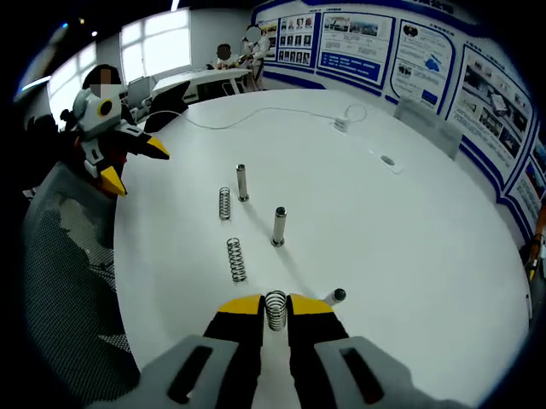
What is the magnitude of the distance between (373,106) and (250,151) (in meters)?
0.873

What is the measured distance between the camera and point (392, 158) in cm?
39.2

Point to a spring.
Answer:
(275,309)

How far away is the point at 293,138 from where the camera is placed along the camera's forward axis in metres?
0.401

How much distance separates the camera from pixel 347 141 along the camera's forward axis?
417 millimetres

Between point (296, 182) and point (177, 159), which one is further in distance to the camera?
point (177, 159)

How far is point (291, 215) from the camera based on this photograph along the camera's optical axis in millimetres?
252

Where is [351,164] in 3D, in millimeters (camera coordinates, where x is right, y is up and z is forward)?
(159, 99, 349)

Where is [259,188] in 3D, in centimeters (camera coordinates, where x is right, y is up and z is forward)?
(-2.6, 3.5, 28.2)

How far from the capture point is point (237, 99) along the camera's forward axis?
631 millimetres

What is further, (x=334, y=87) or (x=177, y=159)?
(x=334, y=87)

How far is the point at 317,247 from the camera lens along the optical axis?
0.220 m

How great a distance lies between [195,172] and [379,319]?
36.5 centimetres

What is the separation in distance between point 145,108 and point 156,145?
248.7 centimetres

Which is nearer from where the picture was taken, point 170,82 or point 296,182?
point 296,182

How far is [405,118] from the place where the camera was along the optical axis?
0.699m

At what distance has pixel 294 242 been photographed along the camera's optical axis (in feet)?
0.732

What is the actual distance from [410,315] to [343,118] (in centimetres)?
48.3
